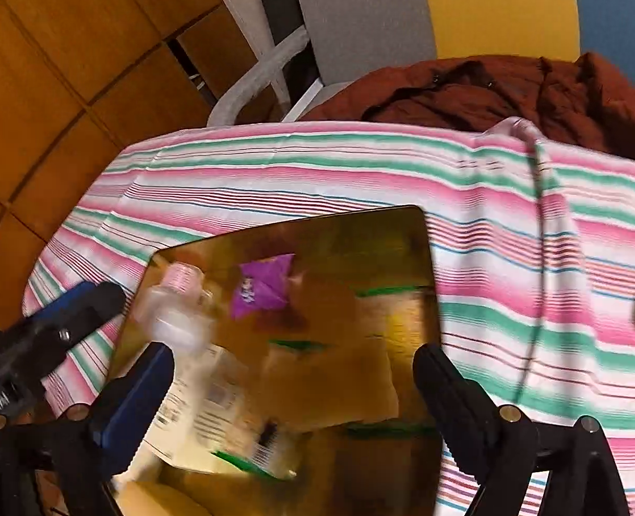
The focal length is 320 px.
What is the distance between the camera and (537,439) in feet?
0.193

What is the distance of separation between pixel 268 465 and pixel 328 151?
332 millimetres

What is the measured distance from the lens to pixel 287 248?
0.283 m

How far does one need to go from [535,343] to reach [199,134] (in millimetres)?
615

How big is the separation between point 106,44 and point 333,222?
3.384 ft

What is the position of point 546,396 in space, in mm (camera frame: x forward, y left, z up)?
(160, -155, -92)

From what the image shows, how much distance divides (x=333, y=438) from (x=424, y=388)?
0.128 meters

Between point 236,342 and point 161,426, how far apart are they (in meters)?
0.098

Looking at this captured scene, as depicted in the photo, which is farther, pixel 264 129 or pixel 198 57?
pixel 198 57

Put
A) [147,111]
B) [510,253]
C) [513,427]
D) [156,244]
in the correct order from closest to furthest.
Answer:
[513,427] → [510,253] → [156,244] → [147,111]

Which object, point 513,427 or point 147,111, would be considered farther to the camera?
point 147,111

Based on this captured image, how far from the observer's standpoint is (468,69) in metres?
0.436

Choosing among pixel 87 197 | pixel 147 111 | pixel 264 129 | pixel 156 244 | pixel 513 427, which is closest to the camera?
pixel 513 427

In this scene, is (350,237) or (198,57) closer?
(350,237)

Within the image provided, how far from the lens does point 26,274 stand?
62.9cm

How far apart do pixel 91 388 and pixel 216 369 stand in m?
0.247

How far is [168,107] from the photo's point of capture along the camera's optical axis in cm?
96.2

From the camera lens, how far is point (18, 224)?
589 mm

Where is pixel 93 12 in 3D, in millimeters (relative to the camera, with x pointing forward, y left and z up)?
(596, 683, 782)

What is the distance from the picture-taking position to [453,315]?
219mm

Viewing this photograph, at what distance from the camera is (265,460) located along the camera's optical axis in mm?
180

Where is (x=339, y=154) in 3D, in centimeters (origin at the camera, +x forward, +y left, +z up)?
(36.4, -2.7, 12.0)

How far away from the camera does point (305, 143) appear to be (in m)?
0.400
